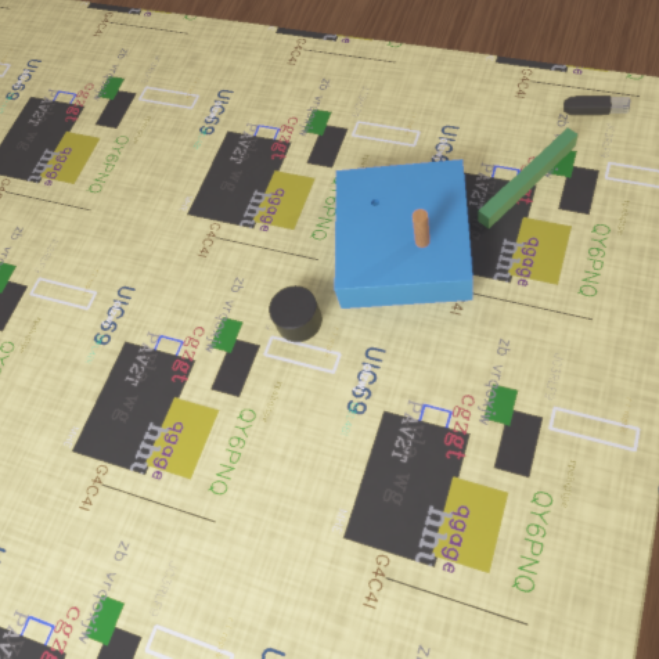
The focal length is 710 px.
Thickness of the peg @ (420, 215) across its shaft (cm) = 1
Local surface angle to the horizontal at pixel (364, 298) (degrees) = 90
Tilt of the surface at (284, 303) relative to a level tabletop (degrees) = 0
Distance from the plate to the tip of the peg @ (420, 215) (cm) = 3
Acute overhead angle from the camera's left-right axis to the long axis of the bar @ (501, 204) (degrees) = 43
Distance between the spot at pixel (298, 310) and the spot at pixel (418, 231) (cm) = 11
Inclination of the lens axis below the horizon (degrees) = 63
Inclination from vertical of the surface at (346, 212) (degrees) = 90
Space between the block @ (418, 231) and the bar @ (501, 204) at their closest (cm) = 1
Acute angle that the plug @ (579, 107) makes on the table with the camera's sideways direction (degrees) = 7
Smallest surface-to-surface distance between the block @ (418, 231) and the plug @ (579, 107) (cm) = 11
